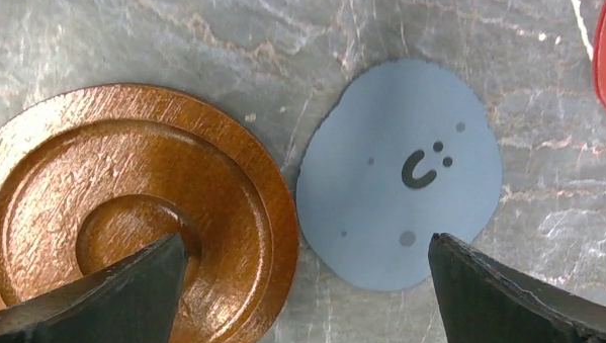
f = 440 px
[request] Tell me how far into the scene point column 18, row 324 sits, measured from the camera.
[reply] 73 millimetres.
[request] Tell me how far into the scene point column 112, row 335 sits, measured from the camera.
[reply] 95 millimetres.
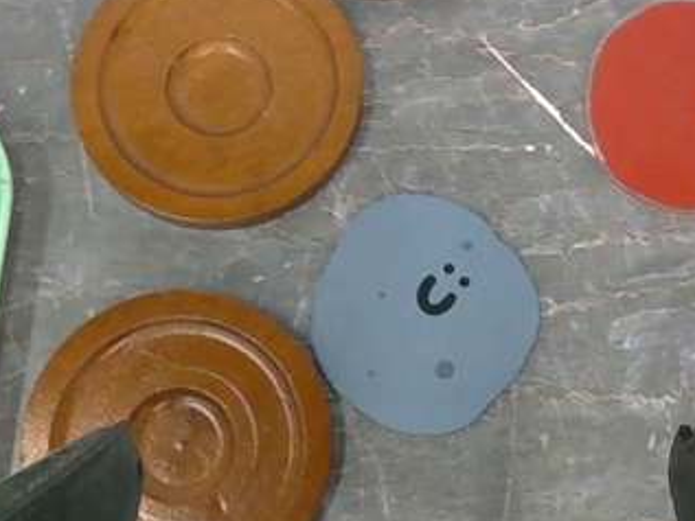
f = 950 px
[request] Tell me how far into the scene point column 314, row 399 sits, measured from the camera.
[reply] 335 millimetres.
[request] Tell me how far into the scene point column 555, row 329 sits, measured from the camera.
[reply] 347 millimetres.
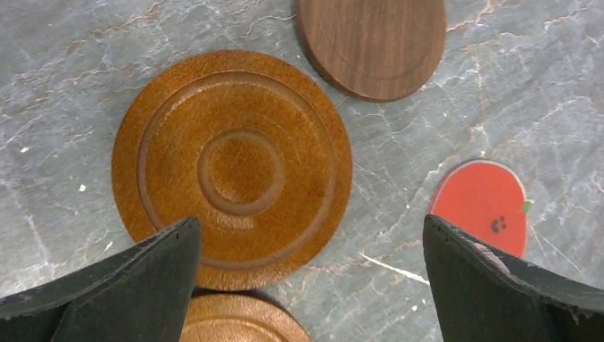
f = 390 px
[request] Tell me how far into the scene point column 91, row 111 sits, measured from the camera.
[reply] 168 millimetres.
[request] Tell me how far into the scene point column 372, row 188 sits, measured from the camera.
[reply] 212 millimetres.
